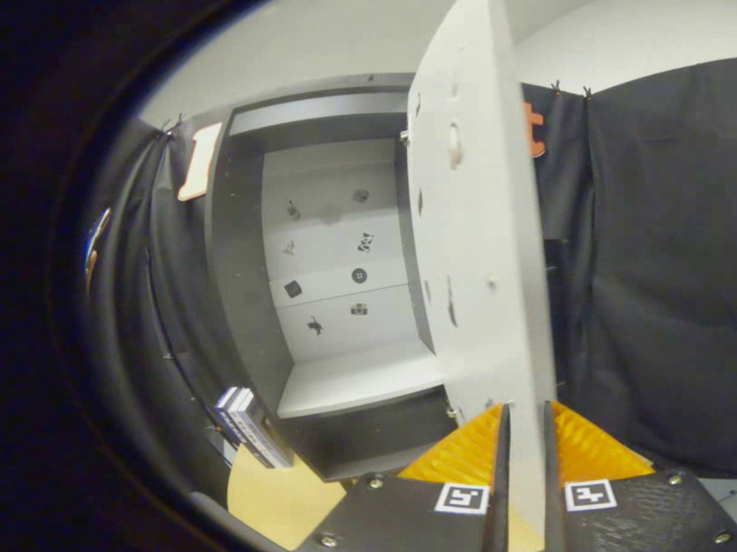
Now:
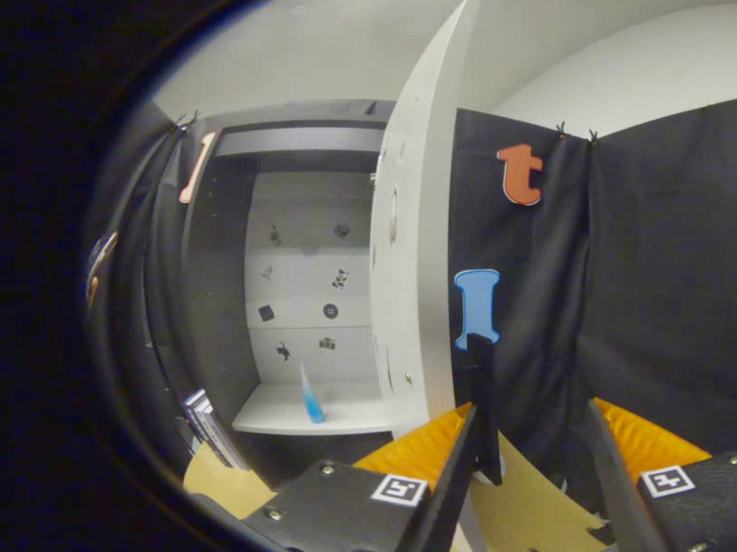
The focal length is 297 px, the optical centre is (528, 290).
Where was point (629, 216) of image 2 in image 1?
[631, 163]
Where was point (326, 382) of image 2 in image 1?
[363, 350]
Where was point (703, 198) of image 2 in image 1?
[701, 145]
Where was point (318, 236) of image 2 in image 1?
[337, 204]
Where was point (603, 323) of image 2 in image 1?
[616, 265]
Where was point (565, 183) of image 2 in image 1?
[566, 136]
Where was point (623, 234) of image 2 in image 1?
[627, 180]
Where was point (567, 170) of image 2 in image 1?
[566, 124]
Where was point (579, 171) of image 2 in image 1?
[578, 125]
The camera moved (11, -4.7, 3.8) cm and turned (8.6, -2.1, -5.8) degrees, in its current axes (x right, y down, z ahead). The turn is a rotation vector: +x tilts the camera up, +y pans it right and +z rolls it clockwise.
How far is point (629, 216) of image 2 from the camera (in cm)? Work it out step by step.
Match in image 1: (631, 163)
Lens distortion: too large to triangulate
Depth ≈ 101.9 cm
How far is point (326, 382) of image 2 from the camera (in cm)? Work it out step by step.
Match in image 1: (363, 350)
Lens distortion: too large to triangulate
Depth ≈ 61.8 cm
